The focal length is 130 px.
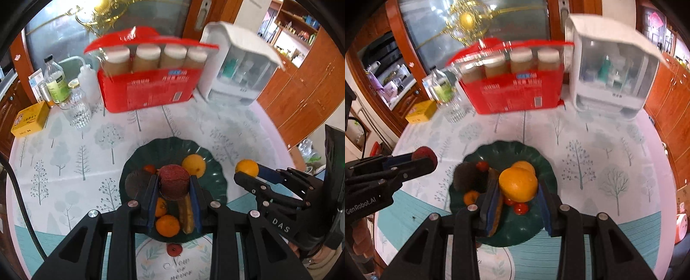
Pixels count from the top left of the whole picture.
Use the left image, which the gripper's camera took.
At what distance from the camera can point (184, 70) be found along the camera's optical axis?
297 mm

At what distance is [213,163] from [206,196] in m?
0.24

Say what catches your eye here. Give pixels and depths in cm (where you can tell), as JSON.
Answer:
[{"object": "yellow tin", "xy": [30, 119]}, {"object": "brownish elongated fruit", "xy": [186, 213], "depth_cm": 22.6}, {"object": "white plastic cabinet", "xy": [239, 71], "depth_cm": 36.0}, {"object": "dark green scalloped plate", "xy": [172, 148], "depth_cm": 32.3}, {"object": "glass jar", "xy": [78, 107]}, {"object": "dark red apple", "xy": [174, 184], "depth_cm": 10.8}]

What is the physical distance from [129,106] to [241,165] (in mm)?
321

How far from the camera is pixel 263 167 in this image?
0.16 m

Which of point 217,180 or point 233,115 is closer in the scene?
point 217,180

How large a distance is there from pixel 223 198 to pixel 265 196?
185 millimetres

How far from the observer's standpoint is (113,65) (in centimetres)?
21.7

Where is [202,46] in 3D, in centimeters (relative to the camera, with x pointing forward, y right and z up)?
(26.2, 7.9, 25.5)

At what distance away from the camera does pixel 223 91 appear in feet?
1.29

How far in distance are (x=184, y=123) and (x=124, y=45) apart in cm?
27.3

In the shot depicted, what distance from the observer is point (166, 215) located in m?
0.23

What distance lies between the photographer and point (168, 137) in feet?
1.07

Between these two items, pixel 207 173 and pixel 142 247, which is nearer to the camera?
pixel 142 247

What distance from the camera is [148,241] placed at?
22.4 centimetres

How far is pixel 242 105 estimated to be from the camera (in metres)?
0.50

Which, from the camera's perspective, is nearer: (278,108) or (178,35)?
(178,35)

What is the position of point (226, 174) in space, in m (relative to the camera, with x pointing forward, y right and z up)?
(0.334, 0.147, -0.077)
